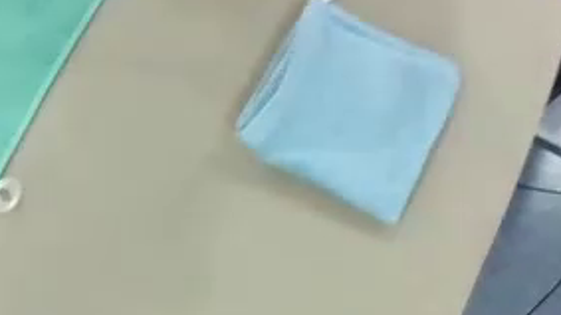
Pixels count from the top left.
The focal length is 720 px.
Check whether the width of the blue-grey towel at [353, 107] is under 30cm. (yes/no)
yes
Looking at this photo, what's the depth of the blue-grey towel at [353, 107]?
About 65.9cm from the camera.
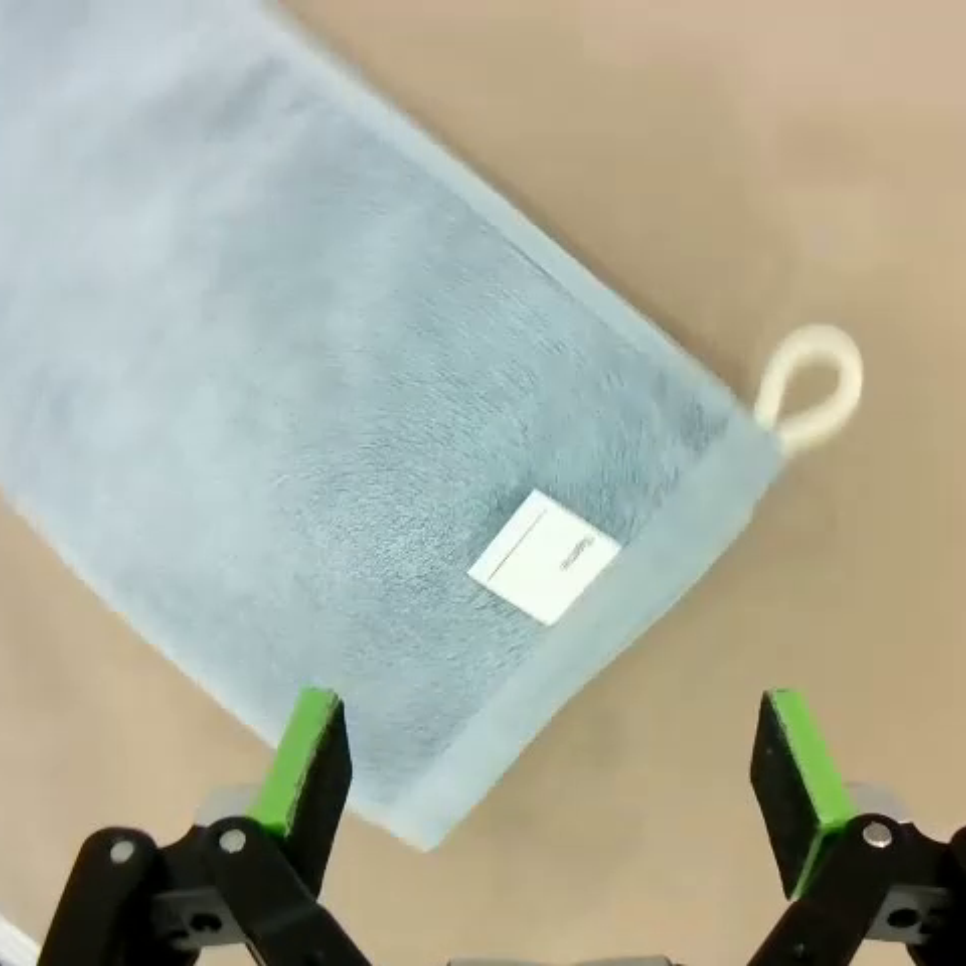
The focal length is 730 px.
Looking at this photo, what's the depth of the towel at [288, 383]?
About 19.6cm from the camera.
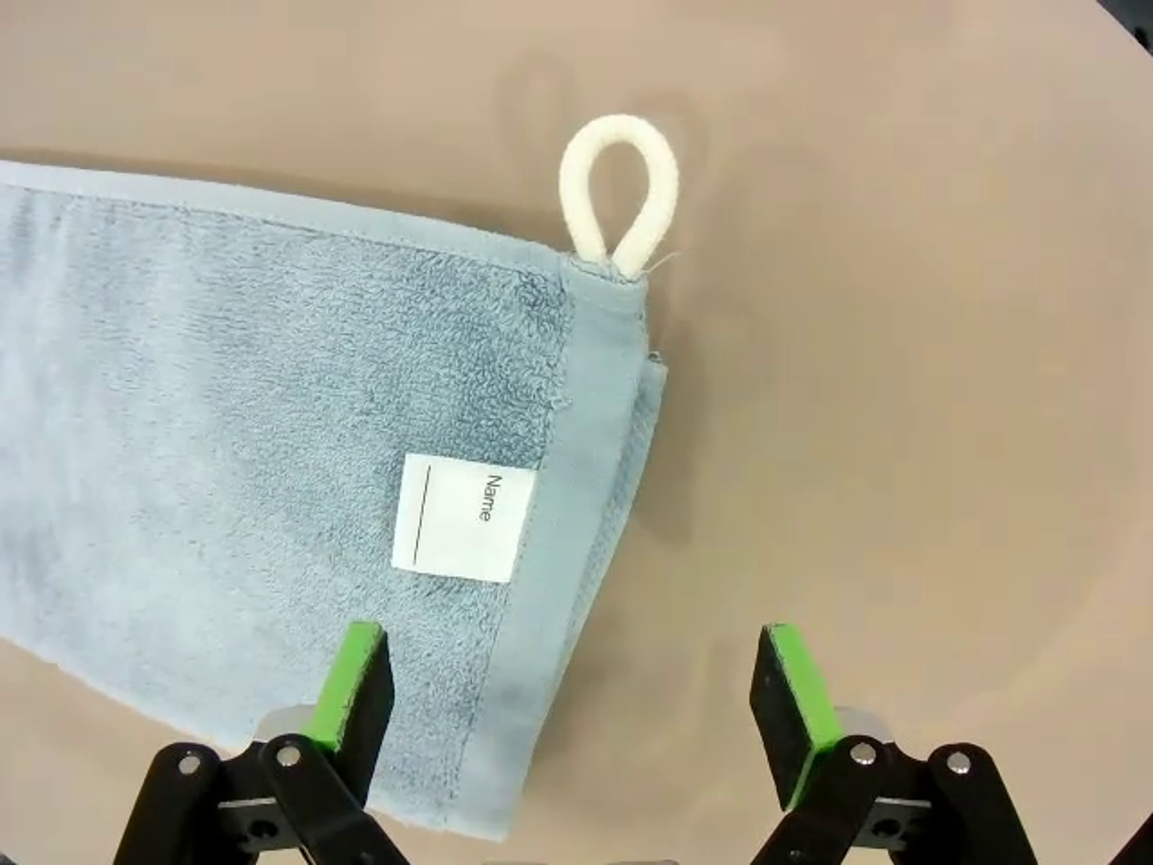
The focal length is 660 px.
Looking at this photo, what's the depth of the name label at [463, 519]?
About 16.7cm from the camera.
